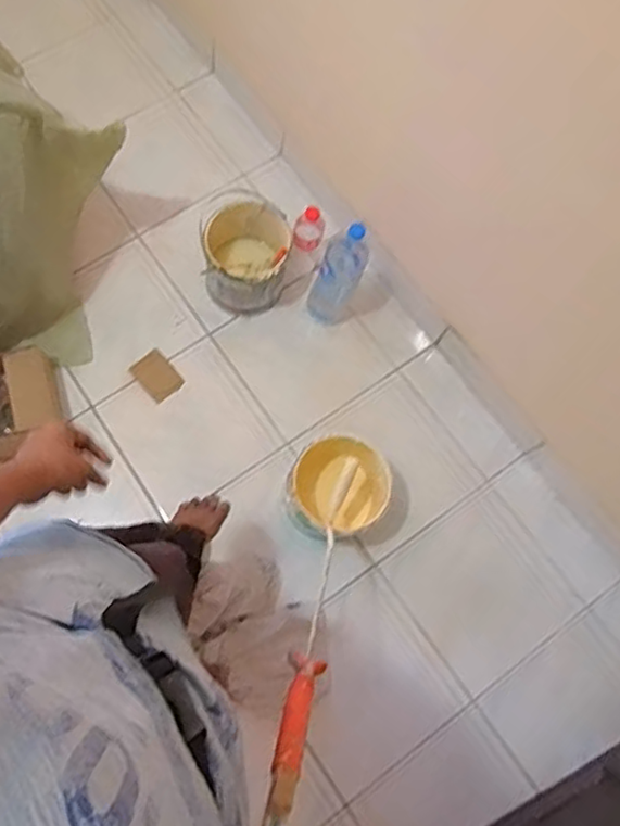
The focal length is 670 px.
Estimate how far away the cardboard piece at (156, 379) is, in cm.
149.6
